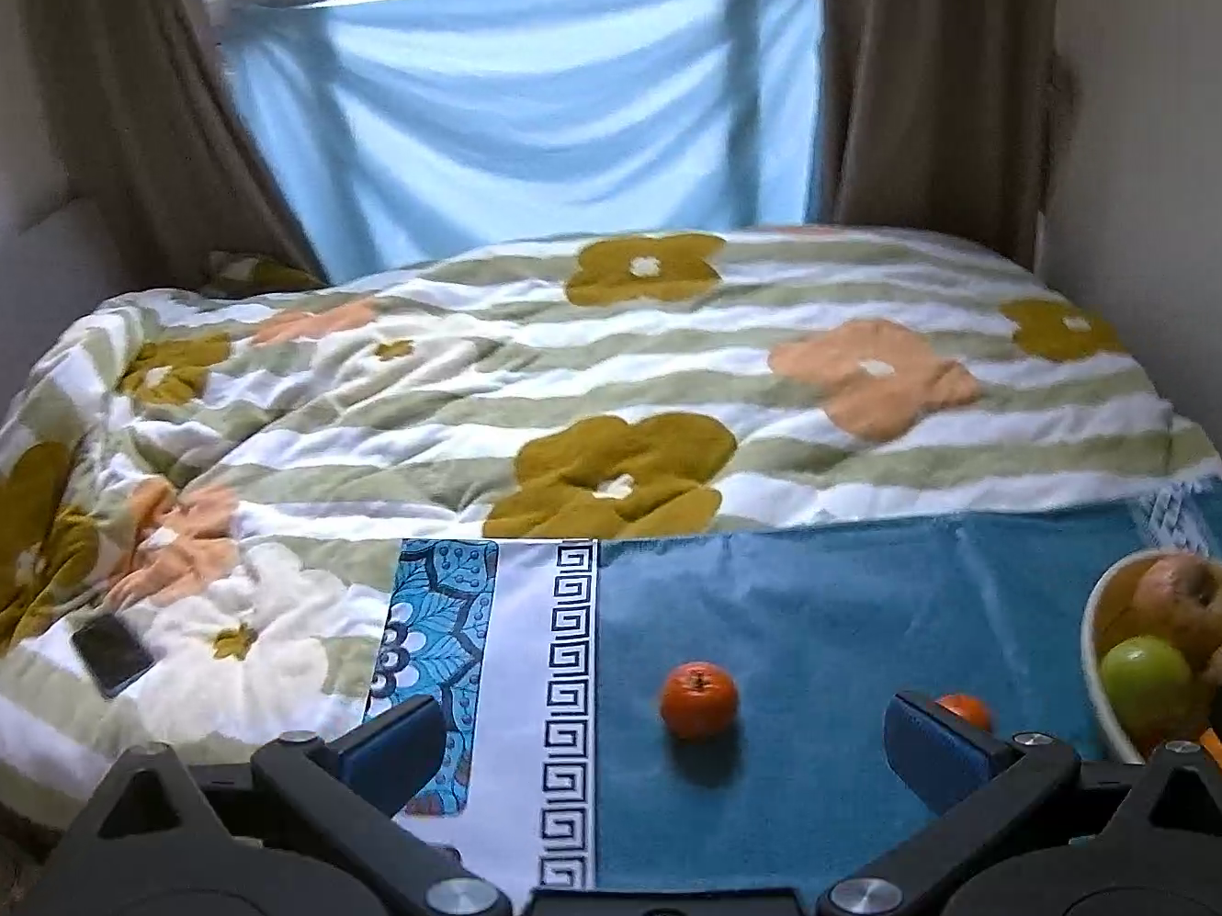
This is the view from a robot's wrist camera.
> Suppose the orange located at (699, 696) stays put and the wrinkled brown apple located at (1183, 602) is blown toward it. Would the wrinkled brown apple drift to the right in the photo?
no
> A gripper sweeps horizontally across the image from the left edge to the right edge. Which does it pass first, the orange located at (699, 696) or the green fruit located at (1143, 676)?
the orange
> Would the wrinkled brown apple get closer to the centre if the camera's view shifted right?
yes
